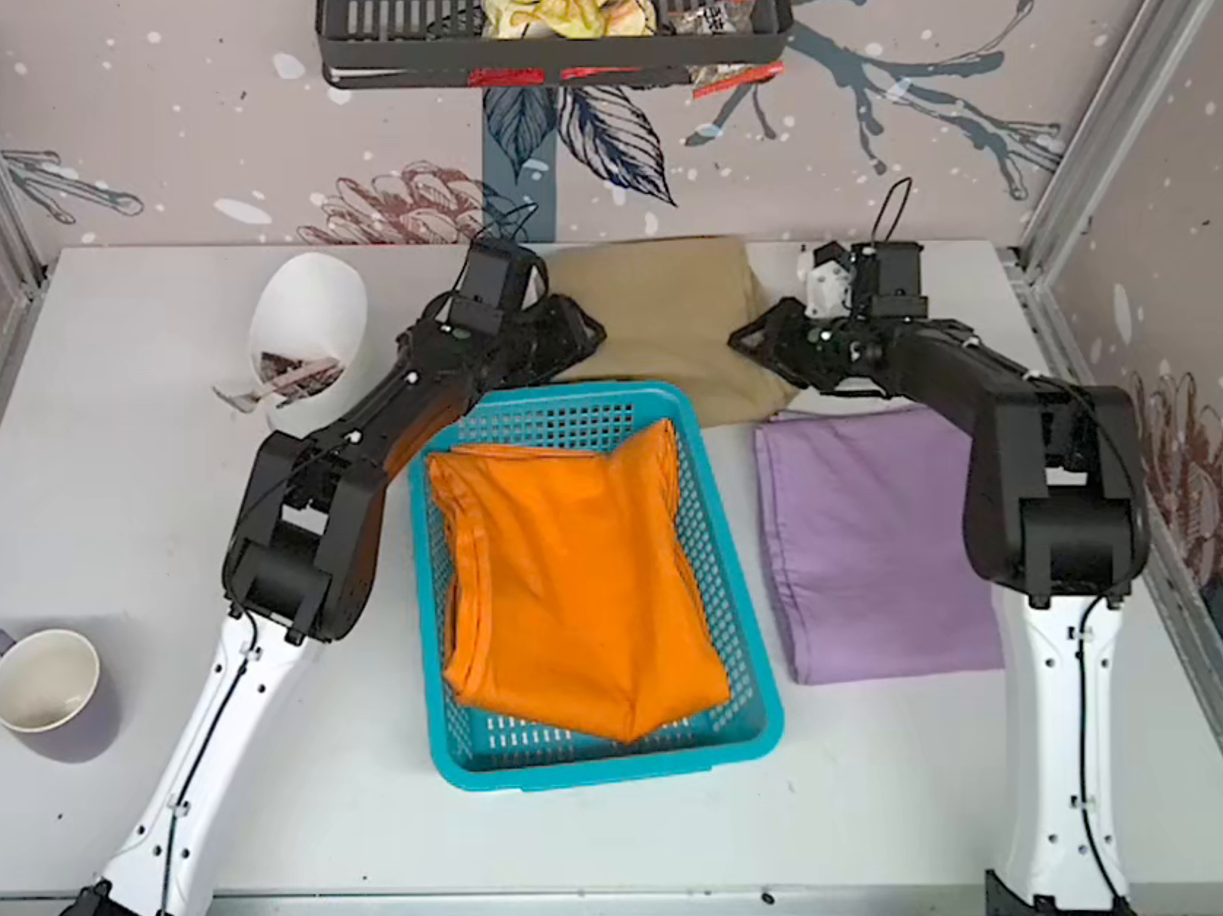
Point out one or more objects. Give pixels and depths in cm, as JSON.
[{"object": "small red snack packet", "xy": [759, 72], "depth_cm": 92.1}]
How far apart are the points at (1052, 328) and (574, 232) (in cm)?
56.5
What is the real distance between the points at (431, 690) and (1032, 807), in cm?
40.9
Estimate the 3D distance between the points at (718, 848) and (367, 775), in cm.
28.5
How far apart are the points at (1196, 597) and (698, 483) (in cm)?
51.5
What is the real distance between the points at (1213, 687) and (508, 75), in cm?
83.3
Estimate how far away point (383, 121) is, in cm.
115.9
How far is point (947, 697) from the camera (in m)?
0.90
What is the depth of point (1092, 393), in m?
0.69
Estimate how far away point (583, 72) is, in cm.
92.3
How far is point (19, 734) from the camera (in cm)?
80.1
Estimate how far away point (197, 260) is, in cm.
125.0
